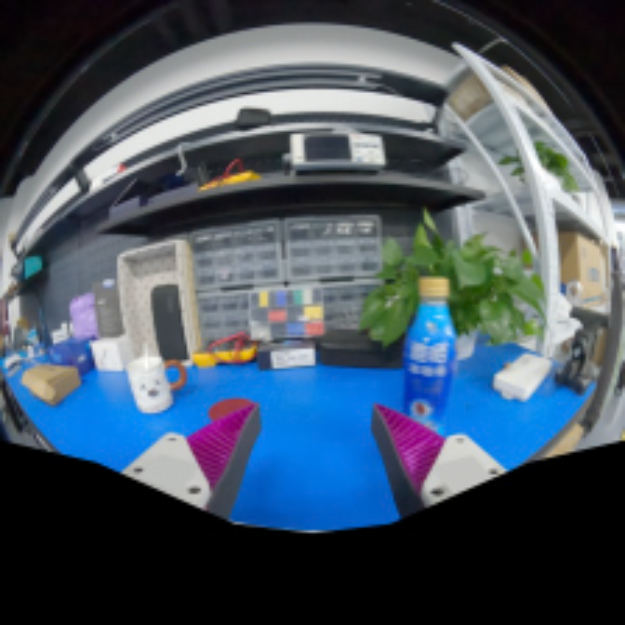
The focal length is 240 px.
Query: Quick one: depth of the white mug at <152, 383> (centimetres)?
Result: 35.2 cm
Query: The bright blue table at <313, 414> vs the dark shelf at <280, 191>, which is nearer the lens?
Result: the bright blue table
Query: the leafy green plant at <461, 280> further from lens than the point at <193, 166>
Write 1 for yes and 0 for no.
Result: 0
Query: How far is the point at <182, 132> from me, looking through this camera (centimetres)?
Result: 66.7 cm
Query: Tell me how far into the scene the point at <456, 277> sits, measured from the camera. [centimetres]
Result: 37.1 cm
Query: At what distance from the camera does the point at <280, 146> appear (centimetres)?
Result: 65.9 cm
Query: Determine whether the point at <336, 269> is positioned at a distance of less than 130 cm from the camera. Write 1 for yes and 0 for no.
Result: 1
